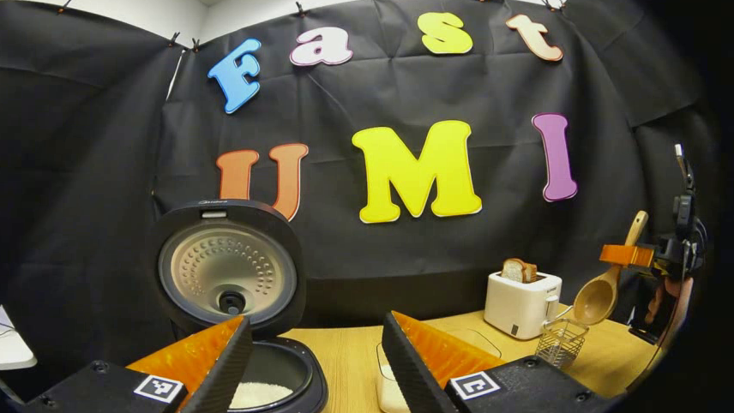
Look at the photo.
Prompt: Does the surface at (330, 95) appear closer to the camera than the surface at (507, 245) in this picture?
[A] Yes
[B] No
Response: B

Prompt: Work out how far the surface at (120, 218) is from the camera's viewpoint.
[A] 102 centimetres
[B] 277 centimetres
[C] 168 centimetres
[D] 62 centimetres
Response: D

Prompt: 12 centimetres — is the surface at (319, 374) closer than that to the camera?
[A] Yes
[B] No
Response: B

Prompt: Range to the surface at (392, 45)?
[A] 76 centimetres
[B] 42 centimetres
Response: A

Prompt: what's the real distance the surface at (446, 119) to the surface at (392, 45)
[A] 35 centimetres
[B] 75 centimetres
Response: A

